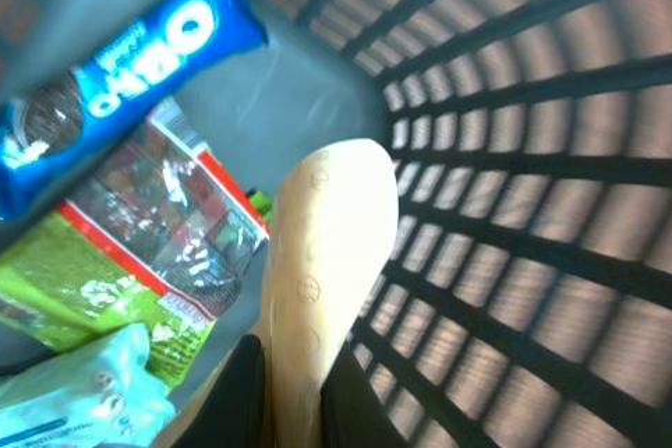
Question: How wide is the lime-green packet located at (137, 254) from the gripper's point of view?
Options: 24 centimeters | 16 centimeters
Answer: 16 centimeters

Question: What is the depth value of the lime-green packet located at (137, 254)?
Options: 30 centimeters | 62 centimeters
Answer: 30 centimeters

